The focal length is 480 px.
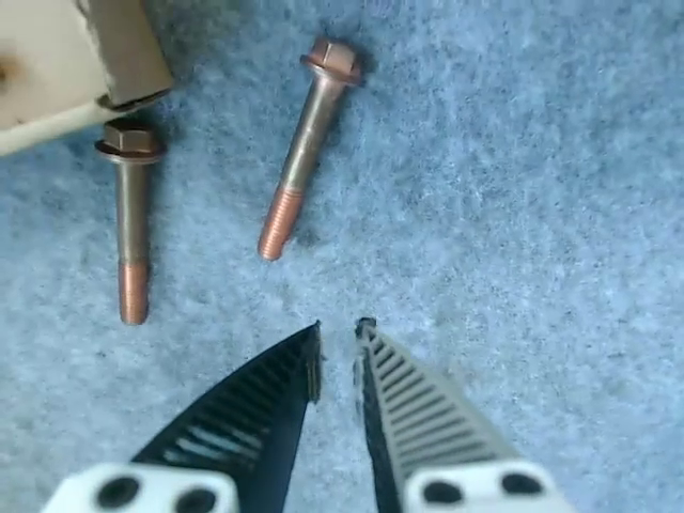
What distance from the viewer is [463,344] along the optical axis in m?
0.197

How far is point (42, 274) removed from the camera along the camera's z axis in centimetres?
17.6

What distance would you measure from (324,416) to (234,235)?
9.3 centimetres

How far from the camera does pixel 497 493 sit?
0.240 ft

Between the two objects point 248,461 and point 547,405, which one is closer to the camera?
point 248,461

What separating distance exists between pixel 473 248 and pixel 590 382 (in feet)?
0.285

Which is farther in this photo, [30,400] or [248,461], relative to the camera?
[30,400]

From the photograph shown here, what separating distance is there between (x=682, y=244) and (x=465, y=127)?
0.319 ft

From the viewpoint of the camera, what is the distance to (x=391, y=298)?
18.6 cm

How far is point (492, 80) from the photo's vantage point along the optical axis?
15.2 cm

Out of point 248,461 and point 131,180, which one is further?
point 131,180

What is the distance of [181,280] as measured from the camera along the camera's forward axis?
0.179 metres

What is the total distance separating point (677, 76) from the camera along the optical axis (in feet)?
0.504

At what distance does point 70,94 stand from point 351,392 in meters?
0.151

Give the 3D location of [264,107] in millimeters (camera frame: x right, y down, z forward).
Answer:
(-25, -47, 153)

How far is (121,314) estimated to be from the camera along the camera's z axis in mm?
179

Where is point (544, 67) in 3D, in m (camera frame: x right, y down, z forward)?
(0.063, -0.059, 0.151)

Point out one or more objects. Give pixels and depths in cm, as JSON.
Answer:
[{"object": "fuzzy blue-grey carpet", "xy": [533, 160], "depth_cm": 16.4}]
